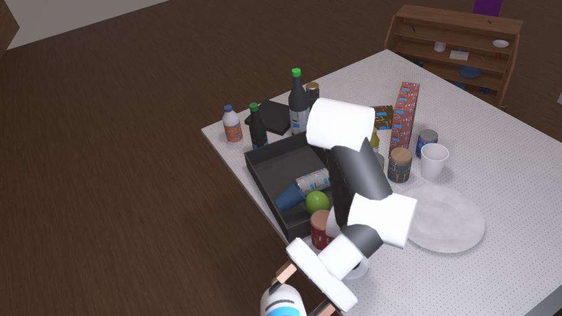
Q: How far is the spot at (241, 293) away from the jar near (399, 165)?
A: 1.21 m.
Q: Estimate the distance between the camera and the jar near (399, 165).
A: 1.29 m.
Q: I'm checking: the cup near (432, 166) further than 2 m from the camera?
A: No.
